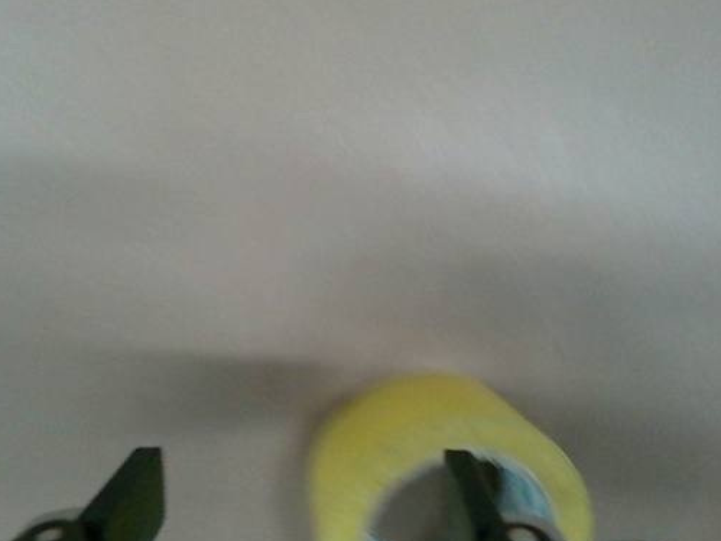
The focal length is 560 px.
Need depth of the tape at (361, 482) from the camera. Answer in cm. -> about 19.7 centimetres
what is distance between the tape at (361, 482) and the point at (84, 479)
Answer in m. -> about 0.128 metres
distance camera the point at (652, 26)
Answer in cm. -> about 24.9 centimetres
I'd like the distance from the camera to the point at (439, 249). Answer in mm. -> about 248 millimetres
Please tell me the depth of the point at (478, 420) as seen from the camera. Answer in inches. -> about 8.0 inches
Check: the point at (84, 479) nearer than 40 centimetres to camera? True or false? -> true
